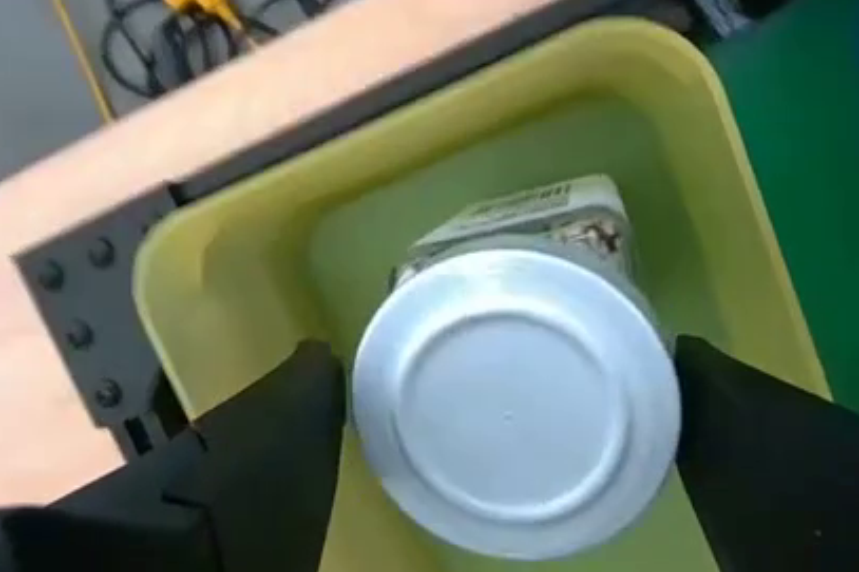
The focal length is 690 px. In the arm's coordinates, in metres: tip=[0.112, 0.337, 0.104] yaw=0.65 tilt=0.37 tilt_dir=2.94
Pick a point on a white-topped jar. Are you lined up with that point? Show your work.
White-topped jar: at (520, 404)
Spot straight below the gripper: (501, 375)
Error right in the image ≈ 0.006 m
Error up in the image ≈ 0.002 m
Image right, in the arm's axes = (cos(yaw), sin(yaw)) = (cos(0.65), sin(0.65)) = (0.796, 0.605)
Image up, in the arm's axes = (-sin(yaw), cos(yaw)) = (-0.605, 0.796)
Move = error right × image right + error up × image up = 0.006 × (0.796, 0.605) + 0.002 × (-0.605, 0.796) = (0.004, 0.005) m
Goal = tip + move = (0.112, 0.337) + (0.004, 0.005) = (0.116, 0.342) m
Distance to move = √(0.004² + 0.005²) = 0.006 m
Lined up (within 0.02 m)? 0.006 < 0.02, so yes
